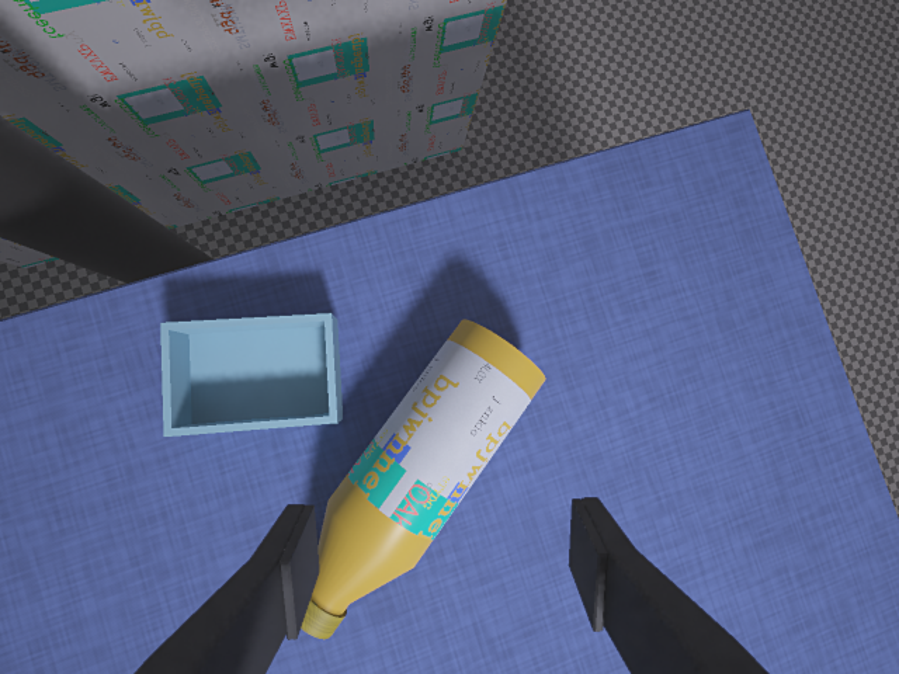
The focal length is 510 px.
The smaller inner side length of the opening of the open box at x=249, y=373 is 5.3 centimeters.
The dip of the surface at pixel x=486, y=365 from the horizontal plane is 12°.
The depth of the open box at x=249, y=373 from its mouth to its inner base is 2.8 centimeters.
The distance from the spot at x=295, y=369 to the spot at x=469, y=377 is 11.3 centimeters.
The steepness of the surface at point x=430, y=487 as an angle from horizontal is 14°.
